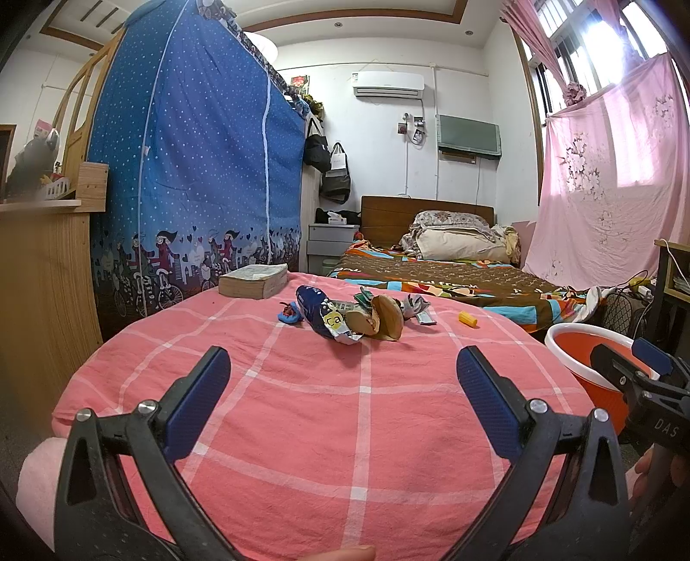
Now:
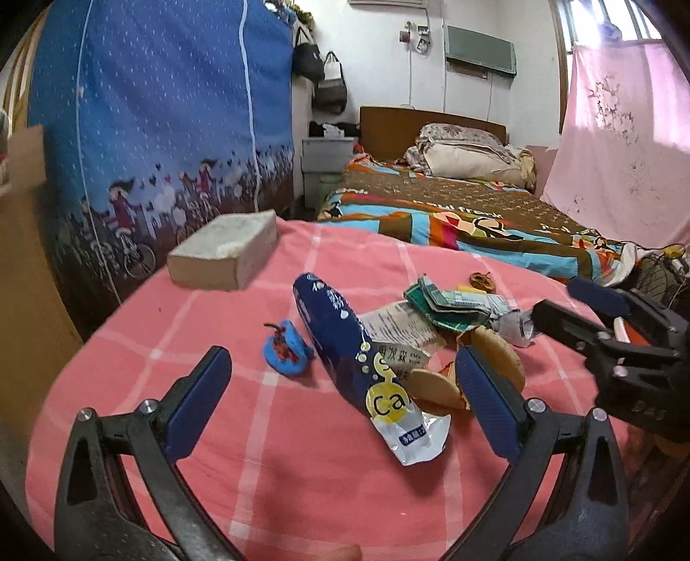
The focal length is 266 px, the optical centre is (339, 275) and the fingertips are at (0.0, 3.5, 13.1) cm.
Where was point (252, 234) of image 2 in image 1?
[274, 272]
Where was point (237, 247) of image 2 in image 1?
[266, 276]
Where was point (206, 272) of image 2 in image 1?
[243, 288]
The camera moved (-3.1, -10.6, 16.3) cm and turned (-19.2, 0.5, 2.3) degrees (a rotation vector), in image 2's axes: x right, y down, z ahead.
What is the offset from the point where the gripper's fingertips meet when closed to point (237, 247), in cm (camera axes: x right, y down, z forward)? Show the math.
In image 1: (266, 276)
Lens distortion: small
Without the rotation = (266, 276) rotated by (19.2, -0.5, -2.3) degrees = (258, 187)
Disparity in y = 187 - 247 = -60 px
Pixels from centre = 187 - 275 = -88 px
Depth = (focal length * move down - pixels from centre * move ahead) / disparity = (266 * (-10.6) - (-88) * 16.3) / (-60) = (-2819.6 - (-1434.4)) / (-60) = -1385.2 / (-60) = 23.1 cm
Right of the camera: about -9.4 cm
Down from the camera: about -2.6 cm
From the fingertips = (right, down, depth) - fingertips = (-9.4, -2.6, 23.1) - (0.0, 3.5, 13.1) = (-9.4, -6.1, 10.0) cm
Between the fingers? no
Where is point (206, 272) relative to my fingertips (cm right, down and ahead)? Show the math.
In image 1: (243, 288)
Lens distortion: small
Without the rotation = (243, 288) rotated by (19.2, -0.5, -2.3) degrees = (235, 201)
Disparity in y = 201 - 272 = -71 px
Pixels from centre = 201 - 275 = -74 px
Depth = (focal length * move down - pixels from centre * move ahead) / disparity = (266 * (-10.6) - (-74) * 16.3) / (-71) = (-2819.6 - (-1206.2)) / (-71) = -1613.4 / (-71) = 22.7 cm
Right of the camera: about -12.5 cm
Down from the camera: about -0.2 cm
From the fingertips = (right, down, depth) - fingertips = (-12.5, -0.2, 22.7) - (0.0, 3.5, 13.1) = (-12.5, -3.7, 9.6) cm
Between the fingers? no
